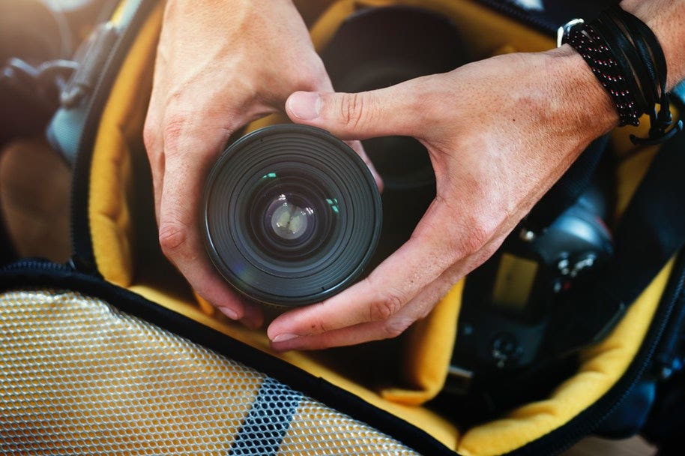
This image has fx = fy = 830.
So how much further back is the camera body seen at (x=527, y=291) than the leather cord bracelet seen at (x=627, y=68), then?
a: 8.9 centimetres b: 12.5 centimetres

a

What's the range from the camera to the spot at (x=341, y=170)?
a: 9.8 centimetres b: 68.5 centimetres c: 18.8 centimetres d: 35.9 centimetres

d

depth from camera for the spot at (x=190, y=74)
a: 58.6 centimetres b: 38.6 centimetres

b

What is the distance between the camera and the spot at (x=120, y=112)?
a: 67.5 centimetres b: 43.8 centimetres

b

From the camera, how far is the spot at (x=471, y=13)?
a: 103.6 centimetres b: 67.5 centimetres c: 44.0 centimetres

c

